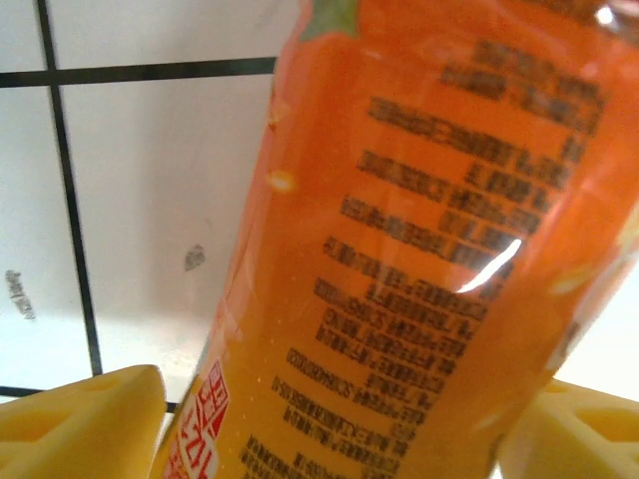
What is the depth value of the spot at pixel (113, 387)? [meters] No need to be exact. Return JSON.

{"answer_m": 0.08}

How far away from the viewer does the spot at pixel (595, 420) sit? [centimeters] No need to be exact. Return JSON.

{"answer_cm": 7}

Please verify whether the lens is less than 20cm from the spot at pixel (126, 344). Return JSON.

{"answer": true}

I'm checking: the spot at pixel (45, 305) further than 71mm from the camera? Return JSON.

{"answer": true}

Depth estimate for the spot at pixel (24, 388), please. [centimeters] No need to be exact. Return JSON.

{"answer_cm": 13}

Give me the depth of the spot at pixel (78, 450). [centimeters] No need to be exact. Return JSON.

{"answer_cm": 6}

